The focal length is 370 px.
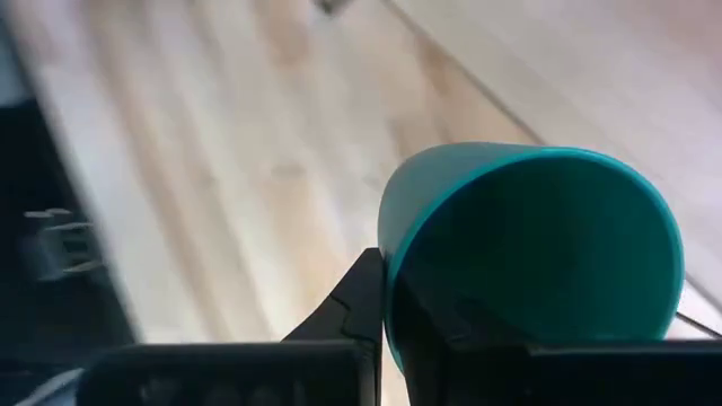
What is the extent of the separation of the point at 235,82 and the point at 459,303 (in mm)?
349

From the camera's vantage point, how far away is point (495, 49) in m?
0.332

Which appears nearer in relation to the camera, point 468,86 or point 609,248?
point 609,248

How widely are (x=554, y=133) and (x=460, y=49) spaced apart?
0.380 ft

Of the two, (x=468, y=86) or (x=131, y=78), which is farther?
(x=131, y=78)

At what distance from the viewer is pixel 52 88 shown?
1.245 feet

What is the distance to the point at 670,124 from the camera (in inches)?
12.68

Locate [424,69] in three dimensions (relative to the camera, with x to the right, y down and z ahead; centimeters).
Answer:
(6.1, -12.4, 34.0)

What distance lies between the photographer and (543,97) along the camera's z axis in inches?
13.05

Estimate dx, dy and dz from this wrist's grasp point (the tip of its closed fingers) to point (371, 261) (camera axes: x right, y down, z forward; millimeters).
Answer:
(-7, -4, -16)

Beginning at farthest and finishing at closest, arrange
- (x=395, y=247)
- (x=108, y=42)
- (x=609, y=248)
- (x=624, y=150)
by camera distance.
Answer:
(x=108, y=42) > (x=624, y=150) > (x=609, y=248) > (x=395, y=247)

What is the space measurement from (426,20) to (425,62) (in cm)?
3.8

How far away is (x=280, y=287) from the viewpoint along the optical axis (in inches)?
14.64

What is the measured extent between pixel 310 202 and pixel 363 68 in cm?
13.8

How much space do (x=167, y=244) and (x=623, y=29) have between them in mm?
480

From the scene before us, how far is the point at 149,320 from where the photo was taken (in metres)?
0.390

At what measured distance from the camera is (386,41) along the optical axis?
34.2 centimetres

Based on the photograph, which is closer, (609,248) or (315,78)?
(609,248)

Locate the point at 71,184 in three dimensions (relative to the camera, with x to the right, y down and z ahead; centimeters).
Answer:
(-30.7, -1.9, 38.6)

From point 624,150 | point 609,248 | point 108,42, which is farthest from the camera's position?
point 108,42

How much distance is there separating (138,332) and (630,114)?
0.531 meters

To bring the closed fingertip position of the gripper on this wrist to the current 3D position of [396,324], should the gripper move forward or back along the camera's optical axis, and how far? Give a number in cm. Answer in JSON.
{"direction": "back", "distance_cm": 1.9}

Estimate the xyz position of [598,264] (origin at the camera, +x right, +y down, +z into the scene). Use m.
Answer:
(0.079, 0.020, 0.119)

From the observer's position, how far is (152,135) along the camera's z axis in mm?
373

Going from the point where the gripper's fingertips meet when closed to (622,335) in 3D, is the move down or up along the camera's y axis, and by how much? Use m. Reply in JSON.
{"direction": "down", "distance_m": 0.021}

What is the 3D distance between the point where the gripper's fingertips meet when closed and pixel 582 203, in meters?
0.068

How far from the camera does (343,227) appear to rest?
0.360 metres
